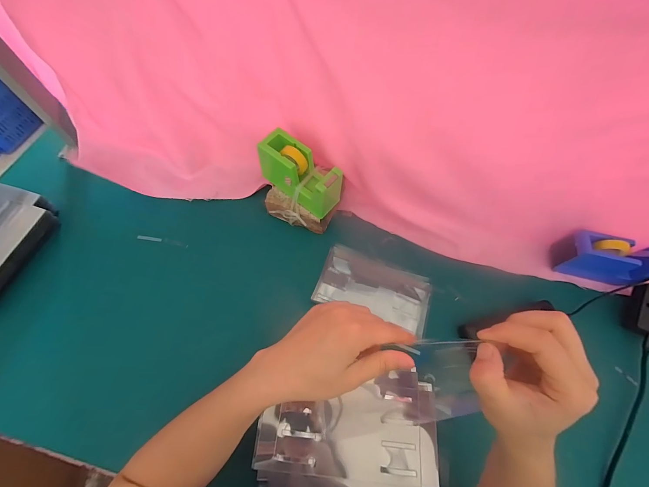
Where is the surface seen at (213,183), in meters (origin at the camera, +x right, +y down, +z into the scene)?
(-0.202, -0.109, 0.509)

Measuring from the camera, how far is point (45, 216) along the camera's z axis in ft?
1.480

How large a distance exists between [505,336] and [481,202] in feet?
1.005

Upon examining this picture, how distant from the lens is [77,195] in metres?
0.496

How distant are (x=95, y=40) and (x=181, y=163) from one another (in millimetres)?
192

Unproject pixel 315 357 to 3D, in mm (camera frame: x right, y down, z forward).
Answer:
(-7, 90, 220)

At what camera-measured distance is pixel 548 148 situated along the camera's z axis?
405mm

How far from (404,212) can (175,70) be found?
0.420m

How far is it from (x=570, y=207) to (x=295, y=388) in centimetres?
50.3

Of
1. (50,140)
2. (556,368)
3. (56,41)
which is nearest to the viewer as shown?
(556,368)

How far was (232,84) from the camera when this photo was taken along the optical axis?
0.427 m

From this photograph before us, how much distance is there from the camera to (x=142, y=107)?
0.453 metres

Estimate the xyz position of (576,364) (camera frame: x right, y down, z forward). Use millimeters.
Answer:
(172, 83, 191)

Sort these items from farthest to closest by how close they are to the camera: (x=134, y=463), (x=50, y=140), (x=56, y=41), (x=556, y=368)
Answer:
(x=50, y=140) → (x=56, y=41) → (x=134, y=463) → (x=556, y=368)

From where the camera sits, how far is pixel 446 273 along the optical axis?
1.543ft

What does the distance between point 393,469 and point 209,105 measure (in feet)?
1.865

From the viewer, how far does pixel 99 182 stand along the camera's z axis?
1.628 ft

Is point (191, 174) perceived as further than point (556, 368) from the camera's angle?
Yes

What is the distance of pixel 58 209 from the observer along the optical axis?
484 millimetres

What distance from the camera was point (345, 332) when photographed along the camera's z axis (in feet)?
0.732

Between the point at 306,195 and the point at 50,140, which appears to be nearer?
the point at 306,195

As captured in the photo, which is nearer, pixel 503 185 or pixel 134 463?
pixel 134 463

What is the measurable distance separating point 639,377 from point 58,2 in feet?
3.235
